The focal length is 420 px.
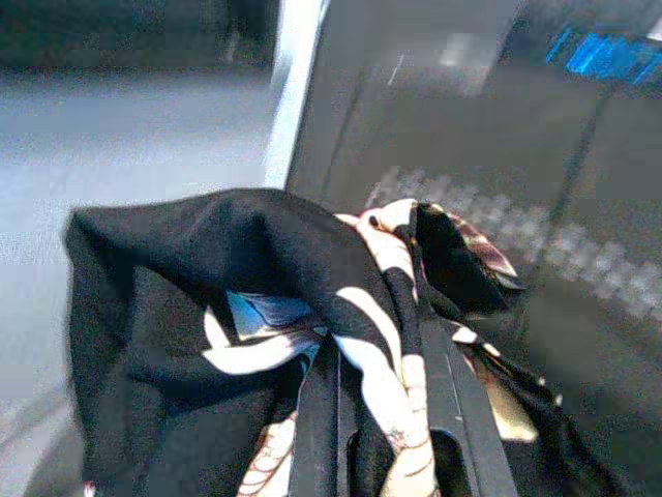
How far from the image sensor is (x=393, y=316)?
0.248 feet

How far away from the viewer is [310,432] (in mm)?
69

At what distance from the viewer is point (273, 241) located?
8.3 cm

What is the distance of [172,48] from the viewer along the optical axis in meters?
0.394

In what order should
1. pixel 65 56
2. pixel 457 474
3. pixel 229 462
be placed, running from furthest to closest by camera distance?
pixel 65 56
pixel 229 462
pixel 457 474

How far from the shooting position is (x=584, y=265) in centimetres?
28.0

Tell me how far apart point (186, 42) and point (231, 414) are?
0.408 m

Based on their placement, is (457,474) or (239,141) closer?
(457,474)

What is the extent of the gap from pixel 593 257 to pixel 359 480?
0.885 feet

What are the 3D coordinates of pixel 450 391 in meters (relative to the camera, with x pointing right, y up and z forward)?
(0.020, -0.026, 0.072)

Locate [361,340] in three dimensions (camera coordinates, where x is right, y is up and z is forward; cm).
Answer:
(0.5, -1.6, 6.8)

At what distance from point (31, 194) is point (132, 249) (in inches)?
12.48

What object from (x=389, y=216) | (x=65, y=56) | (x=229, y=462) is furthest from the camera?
(x=65, y=56)

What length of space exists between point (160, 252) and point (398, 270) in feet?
0.185

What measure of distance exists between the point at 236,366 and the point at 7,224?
35.6 cm

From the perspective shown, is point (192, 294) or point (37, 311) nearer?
point (192, 294)

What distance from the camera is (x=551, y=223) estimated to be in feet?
0.951

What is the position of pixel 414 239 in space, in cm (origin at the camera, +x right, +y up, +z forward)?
(2.1, 0.1, 10.7)

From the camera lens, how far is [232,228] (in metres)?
0.086

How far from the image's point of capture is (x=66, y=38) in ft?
1.054

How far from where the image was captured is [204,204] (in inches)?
3.83

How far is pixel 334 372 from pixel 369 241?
0.031 meters

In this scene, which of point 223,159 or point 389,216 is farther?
point 223,159
